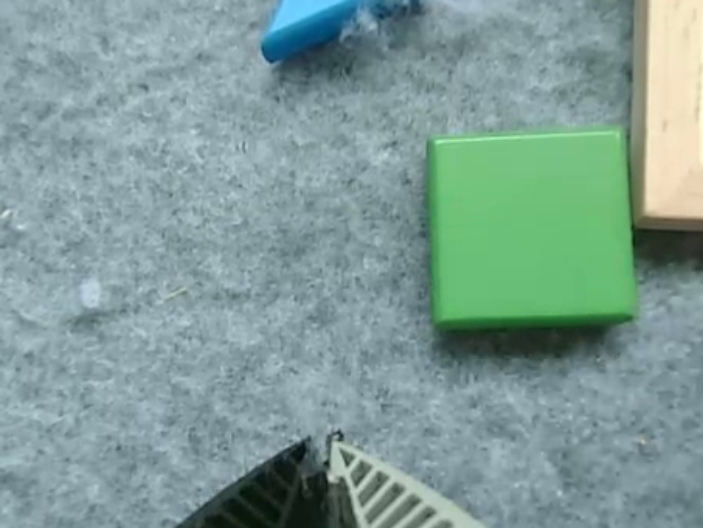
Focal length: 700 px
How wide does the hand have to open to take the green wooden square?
around 3.5 cm
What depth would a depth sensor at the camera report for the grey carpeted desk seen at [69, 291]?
around 14.0 cm
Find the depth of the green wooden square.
around 12.4 cm
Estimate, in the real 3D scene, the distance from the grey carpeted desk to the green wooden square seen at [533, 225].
around 9.1 cm
